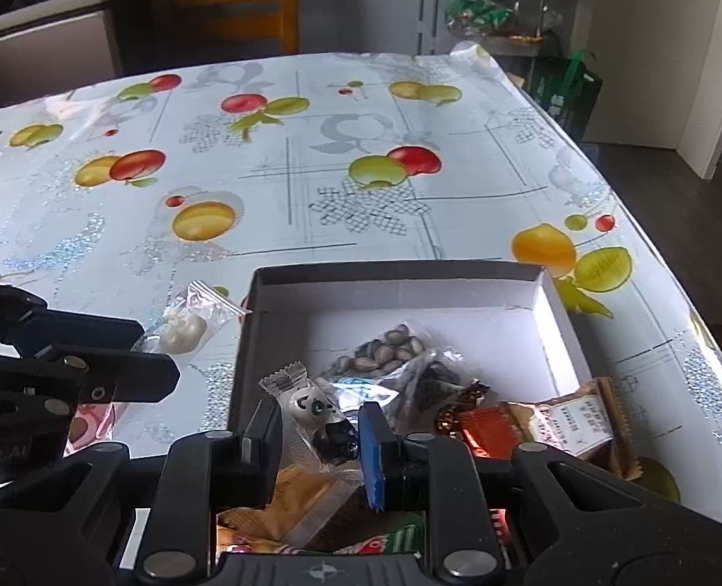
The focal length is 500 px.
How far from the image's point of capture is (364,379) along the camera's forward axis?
26.9 centimetres

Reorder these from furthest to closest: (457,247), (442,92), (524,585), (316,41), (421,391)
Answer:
1. (316,41)
2. (442,92)
3. (457,247)
4. (421,391)
5. (524,585)

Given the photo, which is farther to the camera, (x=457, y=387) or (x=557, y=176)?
(x=557, y=176)

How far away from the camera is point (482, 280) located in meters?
0.332

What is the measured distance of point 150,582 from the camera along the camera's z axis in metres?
0.051

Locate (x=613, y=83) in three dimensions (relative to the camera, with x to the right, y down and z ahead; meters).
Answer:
(1.073, -0.867, 1.815)

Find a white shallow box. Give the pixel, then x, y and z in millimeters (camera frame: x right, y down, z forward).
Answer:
[551,303], at (123, 7, 312)

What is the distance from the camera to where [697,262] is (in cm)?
154.6

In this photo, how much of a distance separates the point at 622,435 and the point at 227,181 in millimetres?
385

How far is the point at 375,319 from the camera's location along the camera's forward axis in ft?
1.094

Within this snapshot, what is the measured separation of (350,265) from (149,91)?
0.477 meters

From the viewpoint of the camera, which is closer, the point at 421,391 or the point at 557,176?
the point at 421,391

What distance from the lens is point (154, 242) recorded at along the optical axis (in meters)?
0.395

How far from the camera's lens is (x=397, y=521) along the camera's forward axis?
0.232 m

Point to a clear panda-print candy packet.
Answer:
[313, 409]

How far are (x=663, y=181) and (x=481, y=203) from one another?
1.941m

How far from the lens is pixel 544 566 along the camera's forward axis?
0.055 meters

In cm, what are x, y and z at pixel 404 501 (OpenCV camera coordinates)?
(0.9, 4.2, 9.7)

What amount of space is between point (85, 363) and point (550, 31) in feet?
5.234

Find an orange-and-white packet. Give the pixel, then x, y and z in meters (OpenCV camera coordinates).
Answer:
(570,420), at (0.101, 0.061, 0.224)
